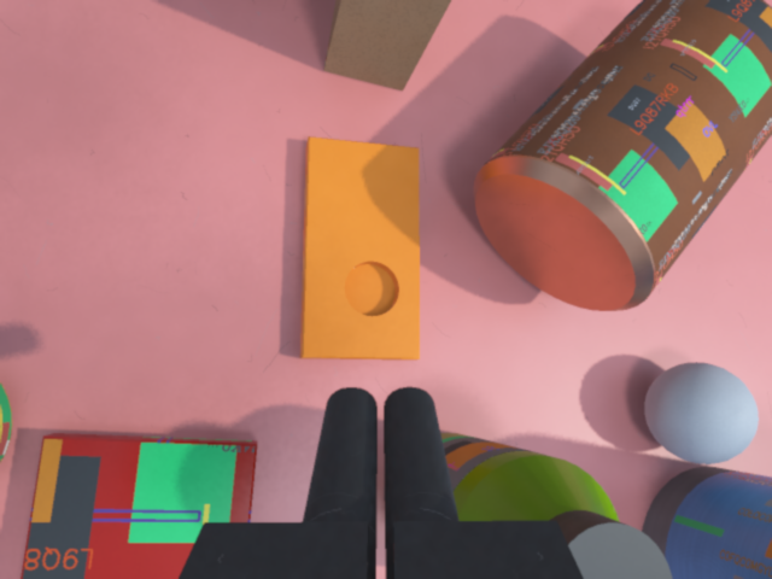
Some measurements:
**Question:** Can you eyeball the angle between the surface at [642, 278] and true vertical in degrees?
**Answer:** About 30°.

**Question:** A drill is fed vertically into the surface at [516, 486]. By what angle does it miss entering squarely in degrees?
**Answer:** About 59°.

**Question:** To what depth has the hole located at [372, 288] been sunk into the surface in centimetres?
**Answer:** About 0.6 cm.

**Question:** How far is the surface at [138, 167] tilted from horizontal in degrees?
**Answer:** About 0°.

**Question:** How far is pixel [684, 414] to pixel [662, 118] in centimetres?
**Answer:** About 10.9 cm.

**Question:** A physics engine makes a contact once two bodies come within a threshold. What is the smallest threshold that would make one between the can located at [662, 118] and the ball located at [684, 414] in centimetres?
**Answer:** About 3.9 cm.

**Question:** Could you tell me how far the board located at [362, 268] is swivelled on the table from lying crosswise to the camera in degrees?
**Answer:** About 90°.

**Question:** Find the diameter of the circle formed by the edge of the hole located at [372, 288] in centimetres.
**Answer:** About 2.1 cm.

